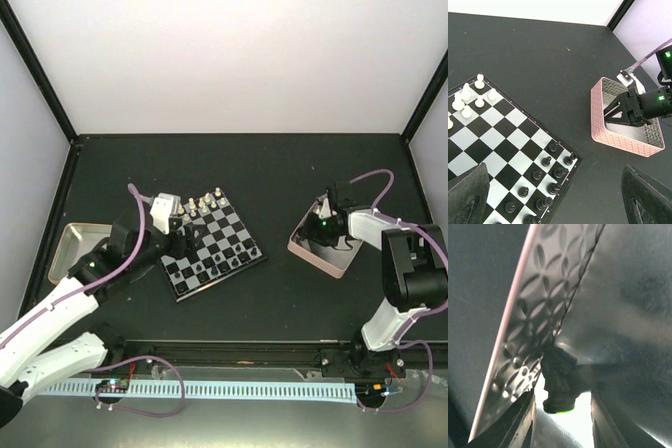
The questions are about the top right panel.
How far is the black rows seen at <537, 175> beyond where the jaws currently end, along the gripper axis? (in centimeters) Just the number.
15.4

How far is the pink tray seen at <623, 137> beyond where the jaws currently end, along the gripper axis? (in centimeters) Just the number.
26.4

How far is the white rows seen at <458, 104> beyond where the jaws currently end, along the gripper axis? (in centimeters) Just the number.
21.6

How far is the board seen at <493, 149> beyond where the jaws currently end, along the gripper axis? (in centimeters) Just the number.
17.6

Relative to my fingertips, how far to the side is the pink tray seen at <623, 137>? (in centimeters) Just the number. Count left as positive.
-14.6

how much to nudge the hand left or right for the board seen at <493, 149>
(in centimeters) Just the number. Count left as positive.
10.6

